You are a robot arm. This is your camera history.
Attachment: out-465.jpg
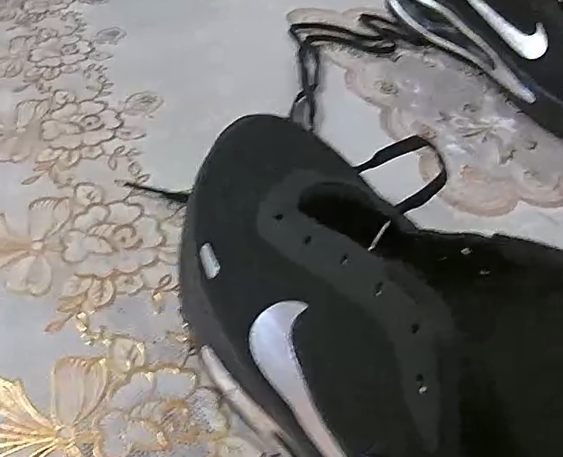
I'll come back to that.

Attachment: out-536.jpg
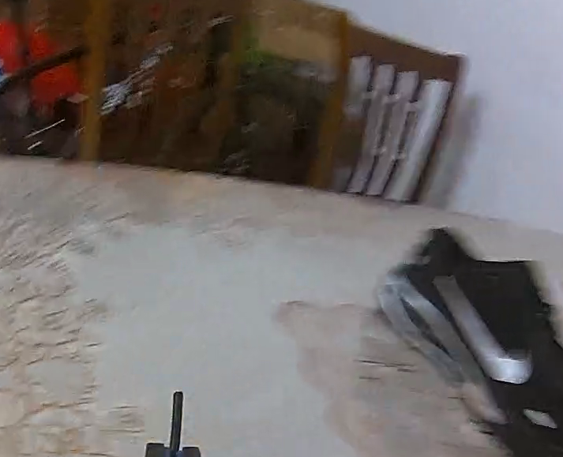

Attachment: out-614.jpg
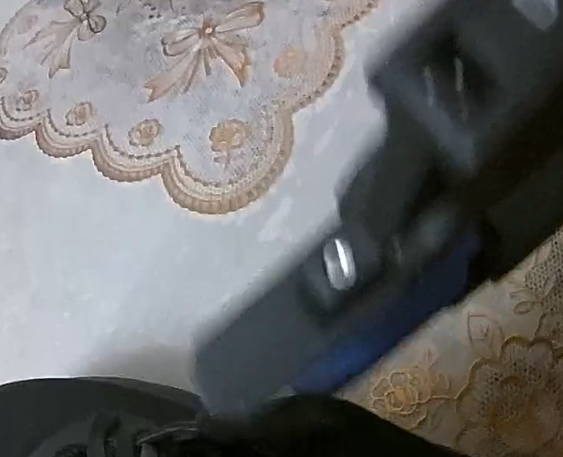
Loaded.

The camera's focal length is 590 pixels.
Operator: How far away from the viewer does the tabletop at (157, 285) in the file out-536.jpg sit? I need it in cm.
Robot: 51.6 centimeters
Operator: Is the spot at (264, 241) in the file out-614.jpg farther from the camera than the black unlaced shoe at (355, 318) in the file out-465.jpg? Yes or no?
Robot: yes
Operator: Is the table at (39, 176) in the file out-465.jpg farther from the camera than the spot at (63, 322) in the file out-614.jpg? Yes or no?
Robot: yes
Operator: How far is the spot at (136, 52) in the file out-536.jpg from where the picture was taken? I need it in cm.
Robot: 123.4 centimeters
